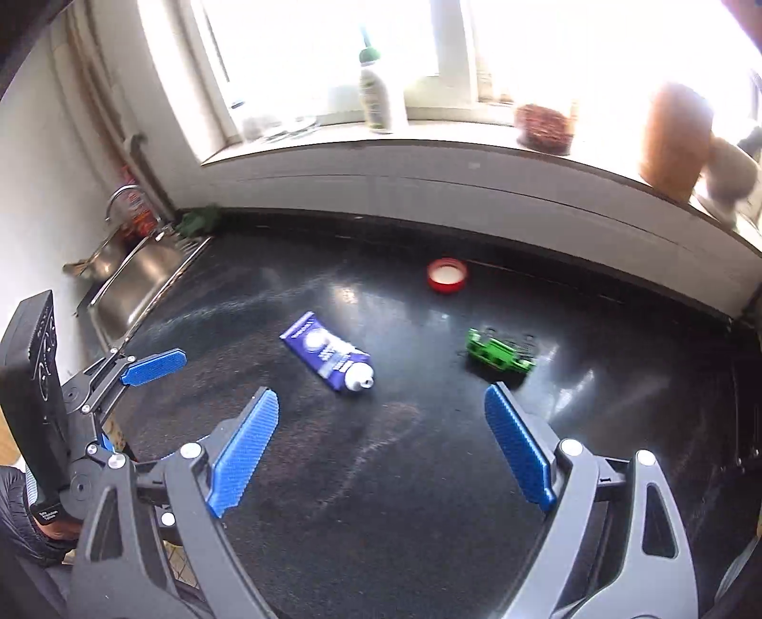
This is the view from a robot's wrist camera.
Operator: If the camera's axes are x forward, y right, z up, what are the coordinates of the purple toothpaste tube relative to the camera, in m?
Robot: (0.329, -0.050, -0.060)
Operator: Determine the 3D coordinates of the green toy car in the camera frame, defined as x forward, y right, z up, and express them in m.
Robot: (0.276, 0.138, -0.045)
